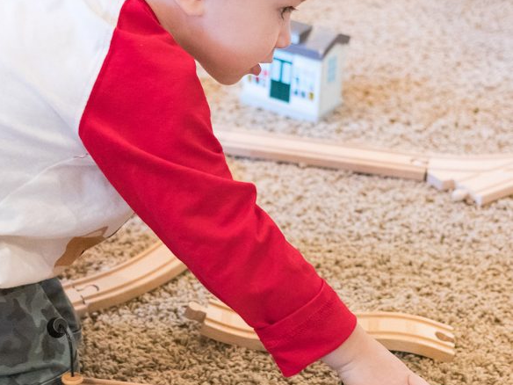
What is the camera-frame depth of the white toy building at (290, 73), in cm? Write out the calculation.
Edges: (245, 77), (340, 104)
Physical span across the view ~ 8.8 cm
Apparent span = sqrt((340 - 245)**2 + (104 - 77)**2) = 99 px
Focal length ~ 2230 px
Distance = focal length * physical span / apparent span = 2230 * 8.8 / 99 = 198.2 cm
